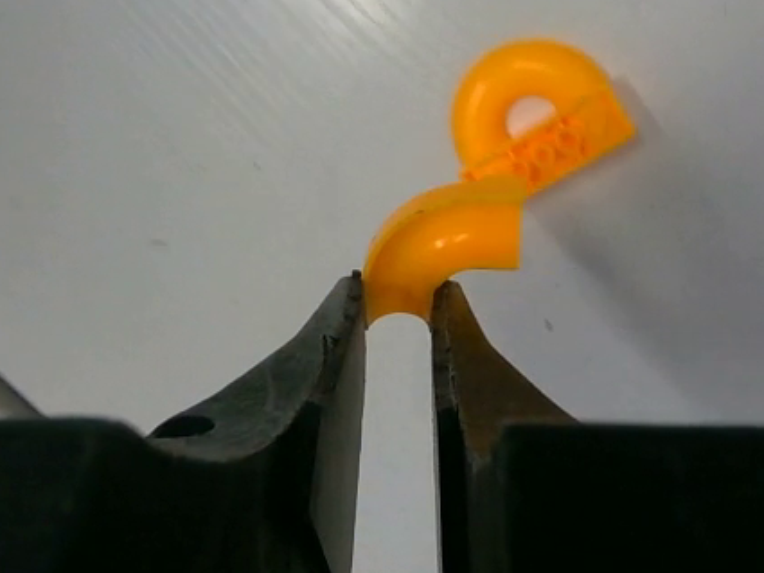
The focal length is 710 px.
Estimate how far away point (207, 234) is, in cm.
23.9
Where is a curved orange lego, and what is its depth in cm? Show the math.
Location: (588, 124)
Edges: (457, 154), (603, 72)
Size in pixels = √((603 - 457)² + (154 - 72)²) = 167 px
Actual size ≈ 4.6 cm
Depth = focal length · actual size / size in pixels = 710 · 4.6 / 167 = 19.6 cm
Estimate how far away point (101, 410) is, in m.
0.283
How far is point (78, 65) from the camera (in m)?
0.227
